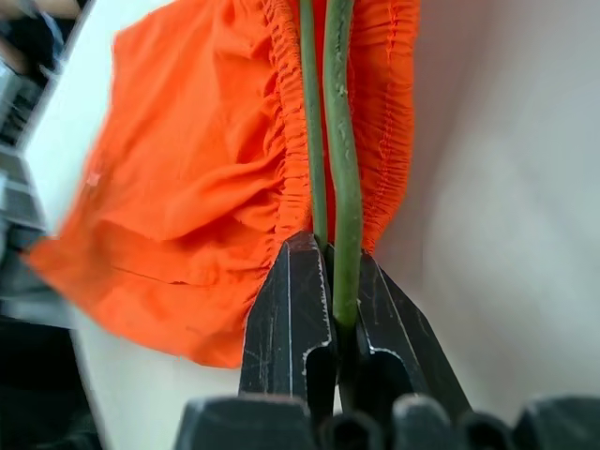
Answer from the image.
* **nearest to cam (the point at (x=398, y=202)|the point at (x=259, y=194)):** The point at (x=398, y=202).
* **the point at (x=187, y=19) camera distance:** 26.0 cm.
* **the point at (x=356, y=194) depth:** 6.3 cm.
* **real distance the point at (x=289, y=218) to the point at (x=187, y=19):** 22.2 cm.
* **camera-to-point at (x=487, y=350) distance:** 10.7 cm.
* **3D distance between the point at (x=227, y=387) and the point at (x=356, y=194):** 10.7 cm.
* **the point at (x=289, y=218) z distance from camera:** 10.9 cm.
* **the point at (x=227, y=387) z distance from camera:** 13.8 cm.
